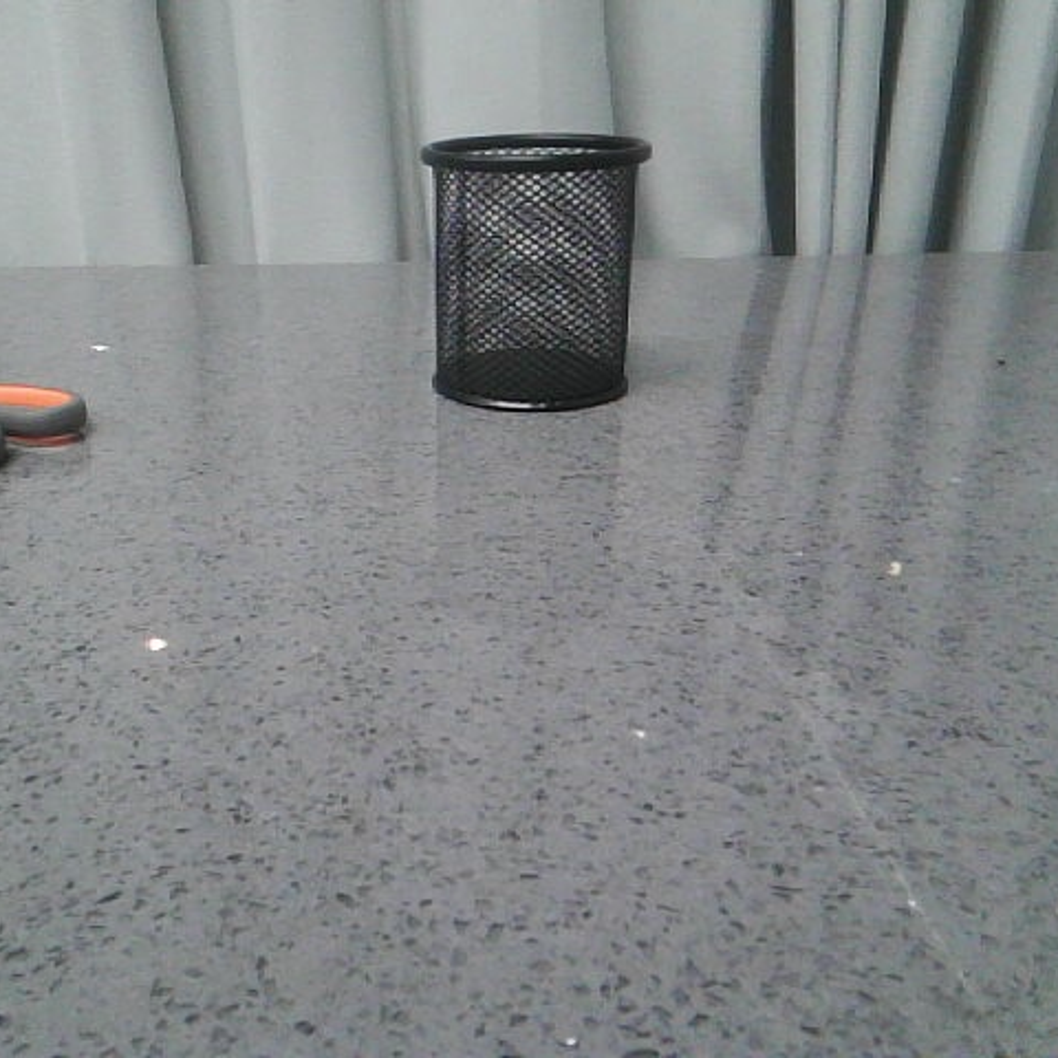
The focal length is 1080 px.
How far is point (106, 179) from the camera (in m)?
0.680
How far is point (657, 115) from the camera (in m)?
0.718
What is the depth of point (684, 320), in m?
0.763
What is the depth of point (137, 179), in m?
0.681
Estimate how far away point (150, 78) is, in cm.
66.4
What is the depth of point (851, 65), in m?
0.677
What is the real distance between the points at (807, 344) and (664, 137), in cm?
16.9
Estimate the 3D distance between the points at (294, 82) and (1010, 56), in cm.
45.0
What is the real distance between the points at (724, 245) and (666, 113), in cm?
9.5
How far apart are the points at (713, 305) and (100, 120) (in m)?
0.420
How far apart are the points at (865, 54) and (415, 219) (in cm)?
30.1
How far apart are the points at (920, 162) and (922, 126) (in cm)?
2.2
